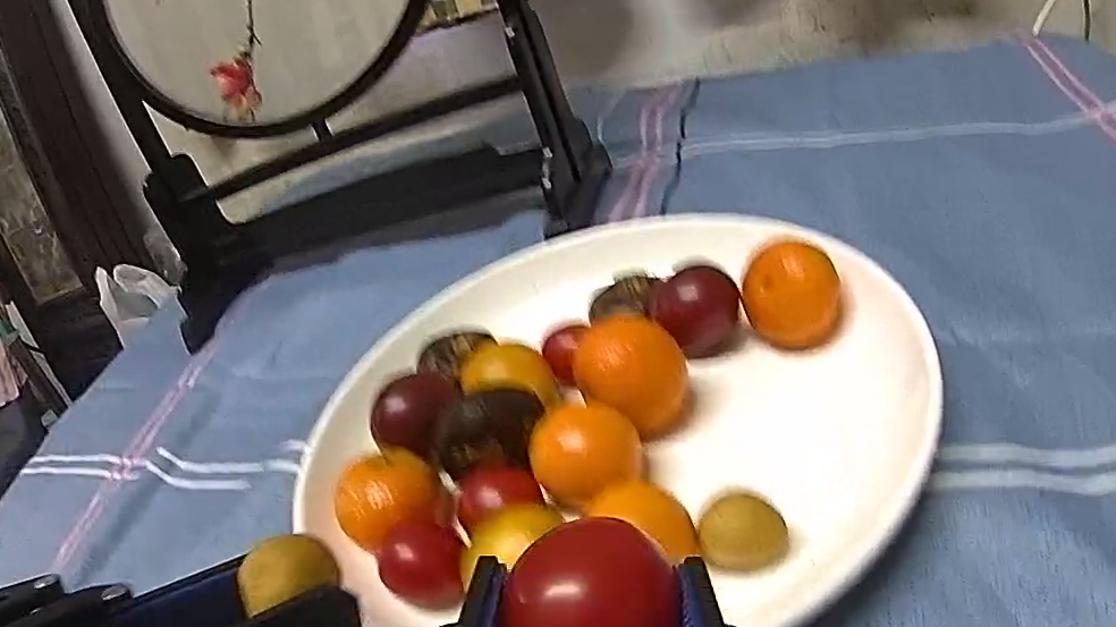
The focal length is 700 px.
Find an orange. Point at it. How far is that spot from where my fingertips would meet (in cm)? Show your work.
Where the fingertips would meet: at (599, 592), depth ≈ 12.9 cm
Orange: at (793, 287), depth ≈ 26.9 cm
Forward = object depth - fingertip depth = 26.9 - 12.9 = 14.0 cm
Right of the fingertips ≈ 7.9 cm
Down from the fingertips ≈ -8.2 cm
Total distance = √(forward² + right² + down²) = √(14.0² + 7.9² + (-8.2)²) = 18.0 cm
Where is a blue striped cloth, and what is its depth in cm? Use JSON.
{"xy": [1089, 261], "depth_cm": 27.4}
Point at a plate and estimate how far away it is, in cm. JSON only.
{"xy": [830, 430], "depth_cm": 24.6}
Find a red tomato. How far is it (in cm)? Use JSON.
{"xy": [591, 599], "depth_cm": 10.7}
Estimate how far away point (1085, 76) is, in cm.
40.6
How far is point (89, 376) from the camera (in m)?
1.588
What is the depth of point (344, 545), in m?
0.257
